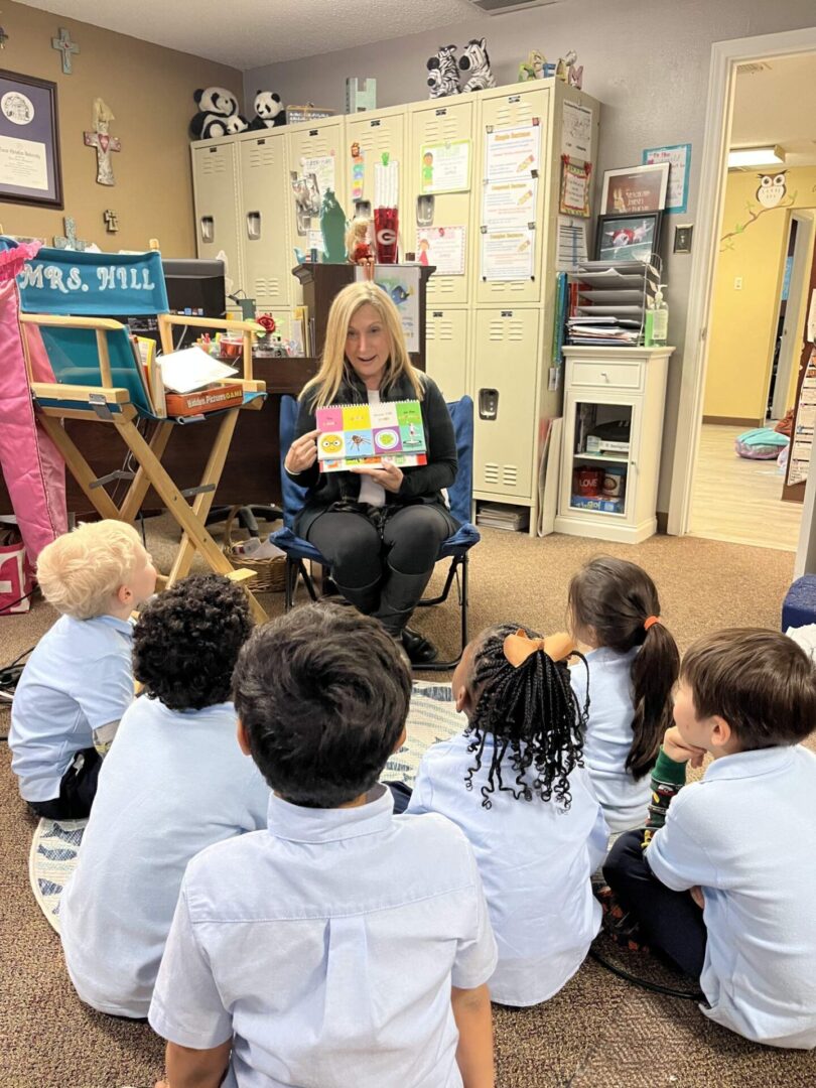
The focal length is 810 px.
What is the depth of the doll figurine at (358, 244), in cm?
309.4
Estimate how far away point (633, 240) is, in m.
4.023
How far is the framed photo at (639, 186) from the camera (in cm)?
399.6
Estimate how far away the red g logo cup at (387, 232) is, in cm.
313.3
